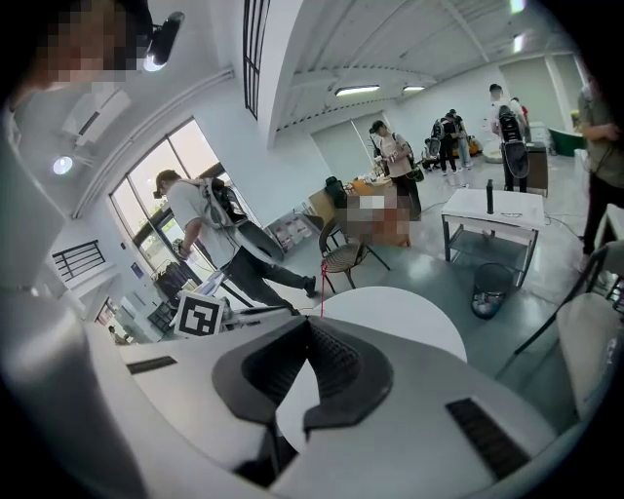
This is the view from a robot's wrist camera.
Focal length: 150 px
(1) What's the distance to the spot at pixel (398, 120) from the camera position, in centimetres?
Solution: 377.3cm from the camera.
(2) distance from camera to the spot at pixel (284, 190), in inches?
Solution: 147.6in from the camera.
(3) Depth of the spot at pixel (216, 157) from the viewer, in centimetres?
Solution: I'd say 310.8cm.
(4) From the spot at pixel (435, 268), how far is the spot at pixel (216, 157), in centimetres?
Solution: Just about 476.9cm.
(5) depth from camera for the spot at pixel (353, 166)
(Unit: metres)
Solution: Approximately 4.372m.
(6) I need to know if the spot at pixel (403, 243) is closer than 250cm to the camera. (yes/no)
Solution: Yes.
